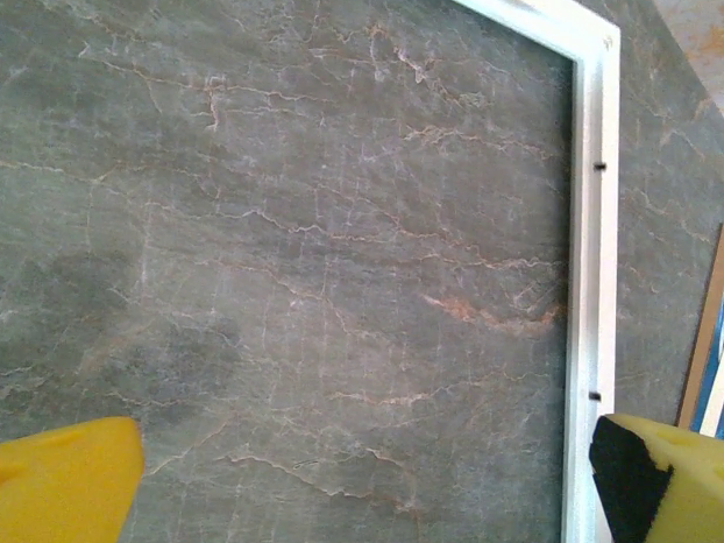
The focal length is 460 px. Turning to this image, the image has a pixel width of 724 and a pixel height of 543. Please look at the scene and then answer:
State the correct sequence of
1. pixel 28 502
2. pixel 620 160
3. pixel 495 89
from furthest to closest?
pixel 620 160 > pixel 495 89 > pixel 28 502

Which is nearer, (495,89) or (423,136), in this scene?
(423,136)

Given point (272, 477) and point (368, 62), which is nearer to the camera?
point (272, 477)

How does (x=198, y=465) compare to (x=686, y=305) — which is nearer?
(x=198, y=465)

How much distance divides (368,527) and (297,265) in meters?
0.127

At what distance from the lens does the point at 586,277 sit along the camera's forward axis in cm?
29.0

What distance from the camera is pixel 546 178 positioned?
287 mm

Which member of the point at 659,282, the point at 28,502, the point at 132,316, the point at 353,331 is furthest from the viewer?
the point at 659,282

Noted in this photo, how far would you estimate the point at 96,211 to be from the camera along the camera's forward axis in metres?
0.159

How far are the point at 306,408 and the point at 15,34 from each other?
172mm

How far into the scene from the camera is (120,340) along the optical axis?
0.532 ft

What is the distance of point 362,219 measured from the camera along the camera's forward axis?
8.49 inches

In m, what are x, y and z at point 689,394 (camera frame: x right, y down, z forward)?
(0.266, 0.100, 0.371)

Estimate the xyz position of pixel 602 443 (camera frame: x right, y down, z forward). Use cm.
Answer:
(4.7, 3.4, 8.9)

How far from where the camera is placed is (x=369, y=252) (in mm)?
217

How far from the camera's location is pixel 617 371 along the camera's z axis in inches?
12.65

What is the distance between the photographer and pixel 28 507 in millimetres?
66

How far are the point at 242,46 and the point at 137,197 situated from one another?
77 mm

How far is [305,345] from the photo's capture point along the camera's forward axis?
0.654 feet

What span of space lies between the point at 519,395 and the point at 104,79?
25.6 centimetres

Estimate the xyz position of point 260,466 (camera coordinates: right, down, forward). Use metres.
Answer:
(-0.042, 0.080, 0.187)

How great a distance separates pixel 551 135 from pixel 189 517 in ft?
0.933

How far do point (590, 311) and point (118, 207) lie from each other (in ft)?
0.874
